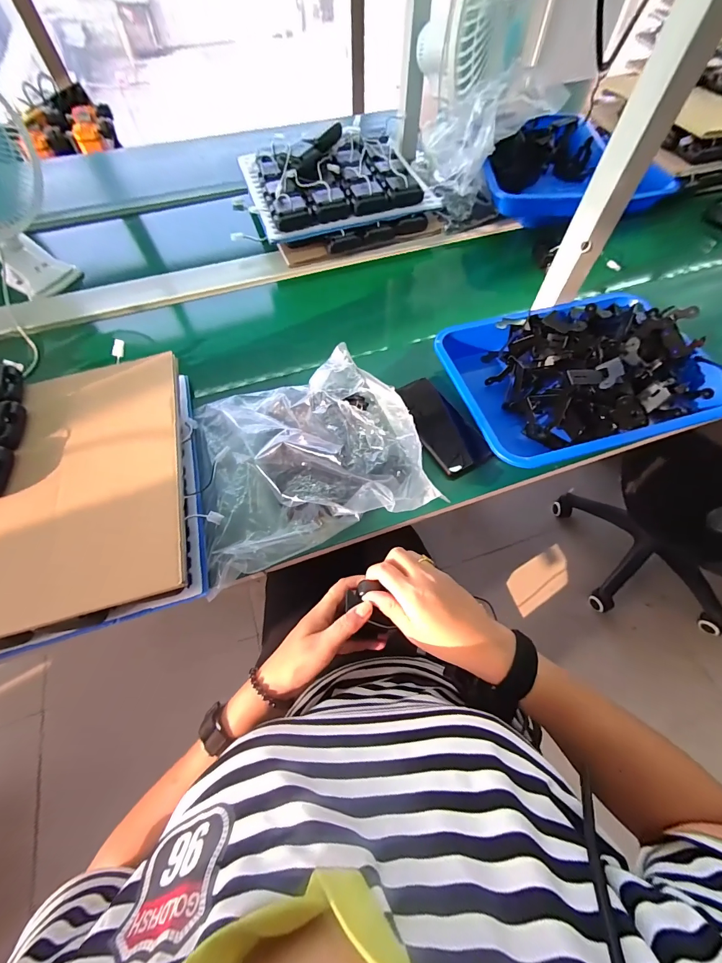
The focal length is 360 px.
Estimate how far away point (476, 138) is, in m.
0.646
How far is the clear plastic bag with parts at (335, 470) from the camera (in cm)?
45.4
